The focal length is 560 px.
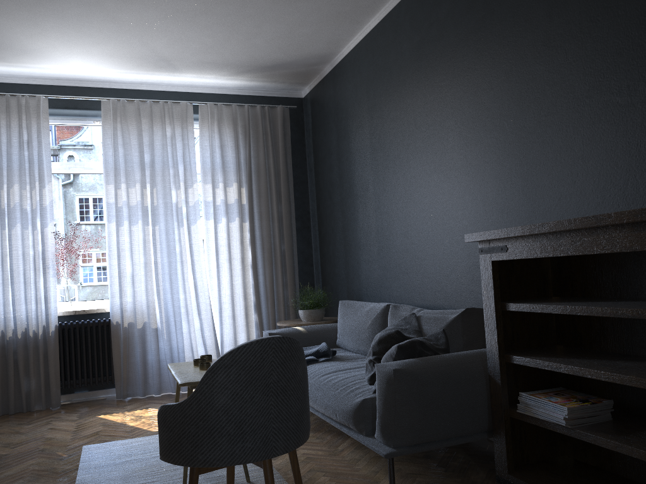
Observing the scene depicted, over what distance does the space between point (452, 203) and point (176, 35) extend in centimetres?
261

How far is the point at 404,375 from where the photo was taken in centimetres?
248

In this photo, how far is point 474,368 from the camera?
8.65 ft

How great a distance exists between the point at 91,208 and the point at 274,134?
6.41 feet

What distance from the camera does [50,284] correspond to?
4929mm

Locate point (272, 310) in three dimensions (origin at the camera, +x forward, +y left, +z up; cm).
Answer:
(560, 51, -60)

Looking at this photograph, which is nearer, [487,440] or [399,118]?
[487,440]

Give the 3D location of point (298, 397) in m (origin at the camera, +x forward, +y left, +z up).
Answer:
(2.19, 0.10, -0.57)

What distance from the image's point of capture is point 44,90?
519 centimetres

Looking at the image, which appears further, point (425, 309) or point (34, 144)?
point (34, 144)

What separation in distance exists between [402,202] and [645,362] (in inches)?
88.4

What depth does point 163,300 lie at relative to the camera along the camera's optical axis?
5.23 meters

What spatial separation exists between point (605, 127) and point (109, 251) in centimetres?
422

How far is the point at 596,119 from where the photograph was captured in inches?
96.9

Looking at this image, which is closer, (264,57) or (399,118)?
(399,118)

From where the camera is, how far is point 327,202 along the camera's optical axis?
18.2ft

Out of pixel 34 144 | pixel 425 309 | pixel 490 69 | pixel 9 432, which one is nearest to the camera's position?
pixel 490 69

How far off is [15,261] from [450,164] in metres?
3.76

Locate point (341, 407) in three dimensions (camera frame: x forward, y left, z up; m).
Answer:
(2.89, -0.10, -0.81)

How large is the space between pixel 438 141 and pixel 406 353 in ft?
5.12

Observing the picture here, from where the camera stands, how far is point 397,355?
8.89ft

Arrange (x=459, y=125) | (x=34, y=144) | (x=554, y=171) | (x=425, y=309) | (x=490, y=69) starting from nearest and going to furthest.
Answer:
(x=554, y=171) < (x=490, y=69) < (x=459, y=125) < (x=425, y=309) < (x=34, y=144)

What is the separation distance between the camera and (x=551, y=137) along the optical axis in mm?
2713
